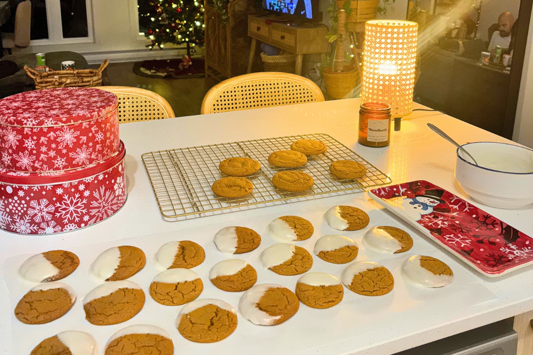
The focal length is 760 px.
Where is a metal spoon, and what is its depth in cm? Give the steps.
Position in the image: (450, 140)
Edges: (427, 123), (478, 164)
Apparent span = √((478 - 427)² + (164 - 123)²) = 65 px
True span ≈ 11.3 cm
Depth = focal length × true span / apparent span = 760 × 11.3 / 65 = 132.1 cm
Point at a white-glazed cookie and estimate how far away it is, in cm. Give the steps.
Position in the image: (268, 304)
Edges: (239, 306), (299, 303)
Apparent span = √((299 - 239)² + (306 - 303)²) = 60 px
True span ≈ 7.9 cm
Depth = focal length × true span / apparent span = 760 × 7.9 / 60 = 100.1 cm
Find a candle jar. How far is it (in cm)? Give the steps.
Position in the image: (375, 124)
Edges: (375, 102), (375, 146)
Apparent span = 146 - 102 = 44 px
True span ≈ 8.4 cm
Depth = focal length × true span / apparent span = 760 × 8.4 / 44 = 145.1 cm
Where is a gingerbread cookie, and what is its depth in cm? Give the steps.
Position in the image: (113, 303)
Edges: (85, 311), (144, 293)
Apparent span = √((144 - 85)² + (311 - 293)²) = 62 px
True span ≈ 8.1 cm
Depth = focal length × true span / apparent span = 760 × 8.1 / 62 = 99.3 cm
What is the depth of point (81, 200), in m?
1.151
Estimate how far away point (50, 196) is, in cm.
113.0
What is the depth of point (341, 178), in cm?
129.4
